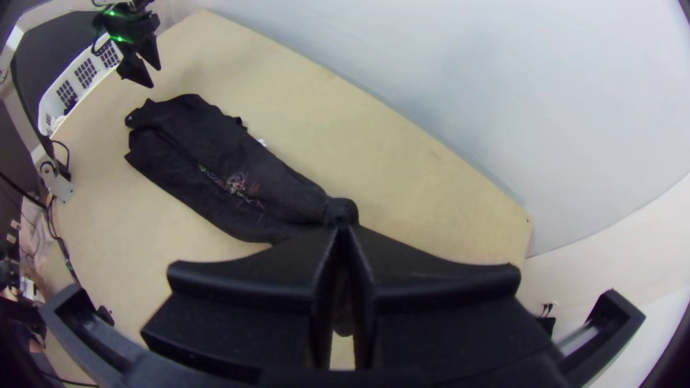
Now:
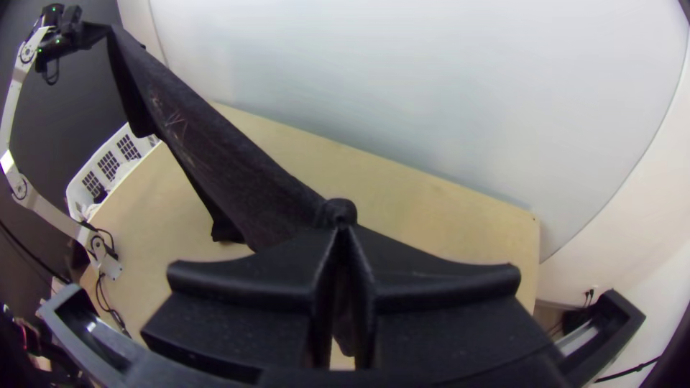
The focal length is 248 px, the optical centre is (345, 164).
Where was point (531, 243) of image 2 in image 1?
[518, 246]
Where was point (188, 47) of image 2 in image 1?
out of view
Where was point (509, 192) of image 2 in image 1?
[508, 180]
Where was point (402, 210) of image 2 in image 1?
[389, 169]
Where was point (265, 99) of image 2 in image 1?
[260, 12]
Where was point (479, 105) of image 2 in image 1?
[508, 75]
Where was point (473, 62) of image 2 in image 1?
[516, 25]
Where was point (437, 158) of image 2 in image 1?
[441, 119]
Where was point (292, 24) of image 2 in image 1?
out of view
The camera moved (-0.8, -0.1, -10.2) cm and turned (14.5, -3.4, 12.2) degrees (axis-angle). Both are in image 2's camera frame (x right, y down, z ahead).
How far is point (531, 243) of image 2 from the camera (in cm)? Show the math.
In image 1: (518, 246)
Lens distortion: too large to triangulate
Depth ≈ 45.6 cm
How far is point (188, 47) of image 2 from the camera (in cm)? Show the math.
In image 1: out of view, so can't triangulate
Depth ≈ 76.8 cm
